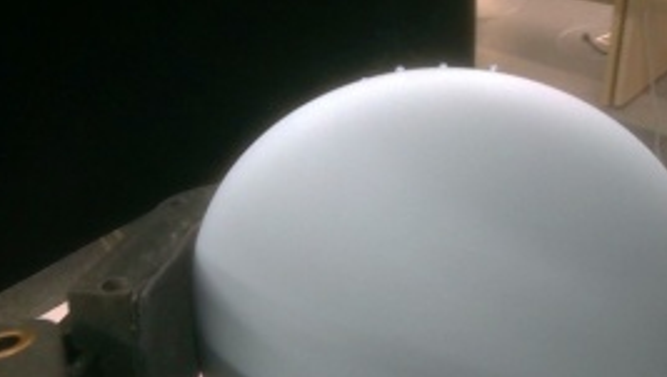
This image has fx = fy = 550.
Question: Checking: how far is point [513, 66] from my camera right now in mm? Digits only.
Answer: 2042

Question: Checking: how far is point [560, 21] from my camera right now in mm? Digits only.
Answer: 2292

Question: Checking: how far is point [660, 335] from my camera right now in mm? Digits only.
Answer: 69

